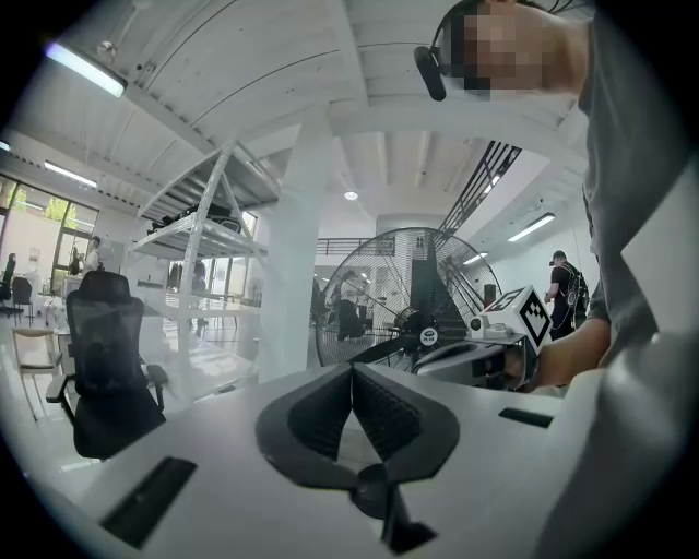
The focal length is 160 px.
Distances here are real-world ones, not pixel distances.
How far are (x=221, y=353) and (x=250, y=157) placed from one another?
1.393m

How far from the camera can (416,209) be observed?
4971 millimetres

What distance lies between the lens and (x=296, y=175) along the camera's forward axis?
3.244 feet

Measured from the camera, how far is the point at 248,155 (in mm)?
720

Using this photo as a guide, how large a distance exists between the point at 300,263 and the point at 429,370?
0.889m

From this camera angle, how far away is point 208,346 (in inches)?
42.82

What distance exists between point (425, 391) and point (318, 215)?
46.00 inches

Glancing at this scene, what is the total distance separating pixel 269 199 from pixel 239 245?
0.434 metres

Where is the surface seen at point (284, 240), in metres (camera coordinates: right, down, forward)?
(-0.379, -0.236, 0.926)

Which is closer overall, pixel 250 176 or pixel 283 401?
pixel 283 401

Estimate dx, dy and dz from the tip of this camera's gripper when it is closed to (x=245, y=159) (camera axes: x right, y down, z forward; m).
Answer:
(-0.598, -0.744, 0.617)

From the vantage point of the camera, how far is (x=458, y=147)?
3.285 meters

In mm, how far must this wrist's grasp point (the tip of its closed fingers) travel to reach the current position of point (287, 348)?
877

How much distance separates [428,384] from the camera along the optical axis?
7.2 centimetres

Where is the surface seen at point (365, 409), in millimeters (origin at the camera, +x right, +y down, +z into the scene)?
(11, 84, 90)

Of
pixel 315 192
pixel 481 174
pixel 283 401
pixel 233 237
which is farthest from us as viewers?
pixel 481 174

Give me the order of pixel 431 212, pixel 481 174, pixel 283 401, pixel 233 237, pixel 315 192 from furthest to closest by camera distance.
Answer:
1. pixel 431 212
2. pixel 481 174
3. pixel 315 192
4. pixel 233 237
5. pixel 283 401

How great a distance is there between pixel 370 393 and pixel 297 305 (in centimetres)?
89.7

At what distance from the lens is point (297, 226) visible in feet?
3.050

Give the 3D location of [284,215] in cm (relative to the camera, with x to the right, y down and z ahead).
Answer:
(-39.8, -40.5, 95.1)

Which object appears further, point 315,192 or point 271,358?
point 315,192

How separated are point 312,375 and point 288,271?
0.873 meters

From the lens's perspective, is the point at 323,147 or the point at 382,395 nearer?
the point at 382,395

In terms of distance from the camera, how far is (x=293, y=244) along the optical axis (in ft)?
3.007

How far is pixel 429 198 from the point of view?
16.182ft

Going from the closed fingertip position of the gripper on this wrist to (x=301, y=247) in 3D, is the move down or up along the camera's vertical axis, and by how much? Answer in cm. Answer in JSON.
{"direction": "up", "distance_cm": 24.8}

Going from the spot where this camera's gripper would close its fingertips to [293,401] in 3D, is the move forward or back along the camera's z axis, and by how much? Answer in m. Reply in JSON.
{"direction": "back", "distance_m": 0.049}
